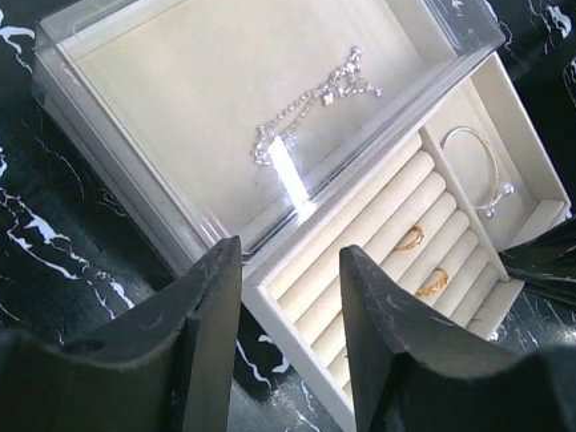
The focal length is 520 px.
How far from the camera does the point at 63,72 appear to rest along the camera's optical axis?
21.6cm

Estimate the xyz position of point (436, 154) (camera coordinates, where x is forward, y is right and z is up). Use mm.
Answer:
(358, 104, 43)

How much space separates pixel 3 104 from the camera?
284 millimetres

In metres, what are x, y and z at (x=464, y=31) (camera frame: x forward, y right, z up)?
(0.334, 0.117, 0.123)

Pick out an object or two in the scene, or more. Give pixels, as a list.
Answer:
- silver chain [329,97]

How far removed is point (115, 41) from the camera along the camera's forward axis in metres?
0.260

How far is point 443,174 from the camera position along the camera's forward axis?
361 millimetres

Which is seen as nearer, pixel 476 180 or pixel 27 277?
pixel 27 277

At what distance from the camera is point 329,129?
32.7 centimetres

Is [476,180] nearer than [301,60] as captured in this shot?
No

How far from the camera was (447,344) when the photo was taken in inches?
3.04

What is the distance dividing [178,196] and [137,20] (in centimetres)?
10.1

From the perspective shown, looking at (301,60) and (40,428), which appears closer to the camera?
(40,428)

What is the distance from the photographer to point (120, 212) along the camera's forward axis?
1.008 feet

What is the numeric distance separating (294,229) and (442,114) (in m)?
0.168

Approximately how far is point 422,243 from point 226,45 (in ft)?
0.582

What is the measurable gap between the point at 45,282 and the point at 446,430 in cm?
27.6

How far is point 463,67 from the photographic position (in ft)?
1.104
